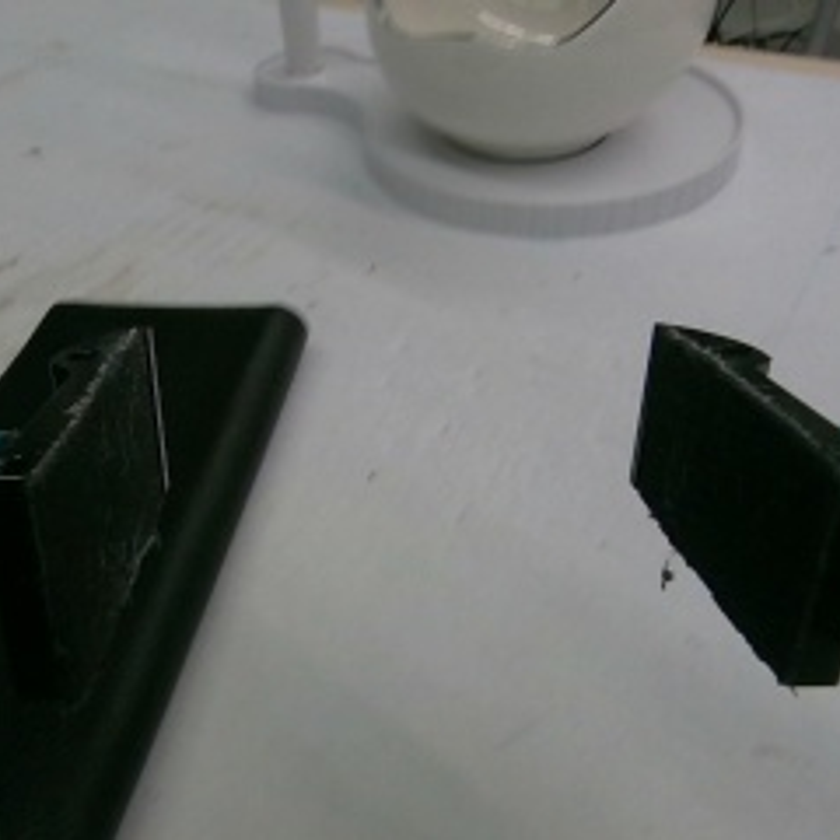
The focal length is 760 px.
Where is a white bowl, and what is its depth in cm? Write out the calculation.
Position in the image: (526, 75)
Endpoints: (386, 80), (673, 80)
Size in the image = 673 − 386 = 287 px
Real size ≈ 11.0 cm
Distance from the camera = focal length × real size ÷ size in the image = 760 × 11.0 ÷ 287 = 29.1 cm
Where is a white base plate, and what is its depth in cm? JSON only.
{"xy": [652, 173], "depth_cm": 30.4}
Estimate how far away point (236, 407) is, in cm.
22.9
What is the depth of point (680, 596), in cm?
18.7
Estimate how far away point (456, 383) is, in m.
0.249
